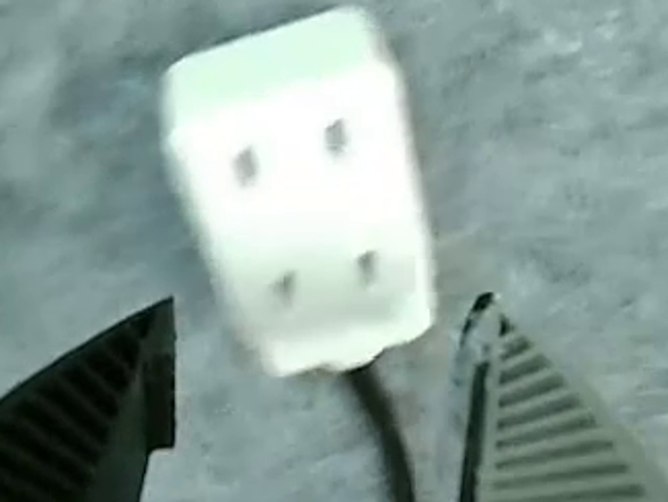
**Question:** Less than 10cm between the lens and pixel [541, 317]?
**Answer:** No.

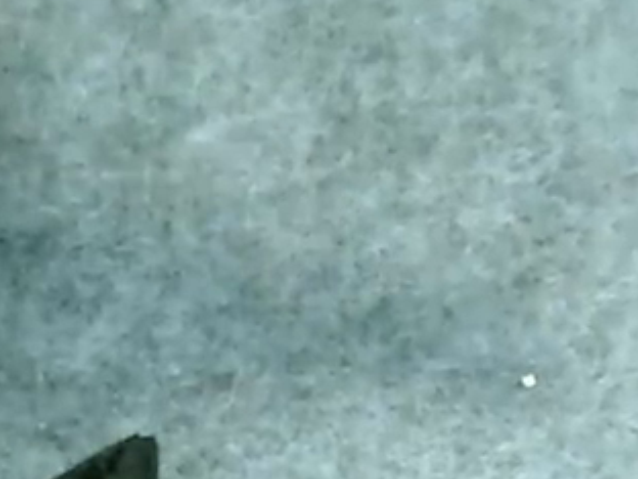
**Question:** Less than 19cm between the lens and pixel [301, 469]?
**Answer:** Yes.

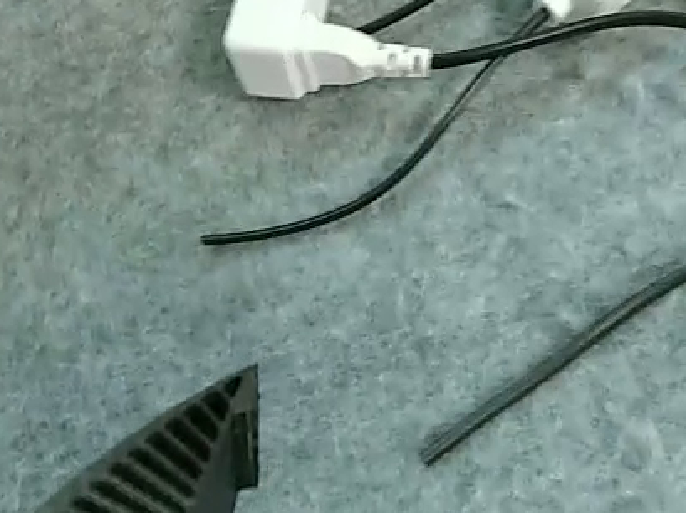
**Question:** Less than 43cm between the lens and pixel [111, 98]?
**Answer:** Yes.

